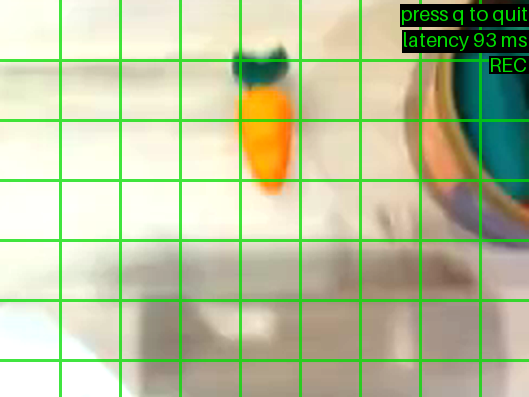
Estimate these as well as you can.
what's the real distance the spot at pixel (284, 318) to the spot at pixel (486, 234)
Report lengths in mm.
116 mm
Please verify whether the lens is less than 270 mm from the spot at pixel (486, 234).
no
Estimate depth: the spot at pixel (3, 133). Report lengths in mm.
455 mm
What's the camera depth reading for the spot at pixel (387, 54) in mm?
478 mm
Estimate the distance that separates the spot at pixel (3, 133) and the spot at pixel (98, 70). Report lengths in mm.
68 mm
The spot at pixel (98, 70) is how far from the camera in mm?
469 mm
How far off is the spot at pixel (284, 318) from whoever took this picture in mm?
432 mm
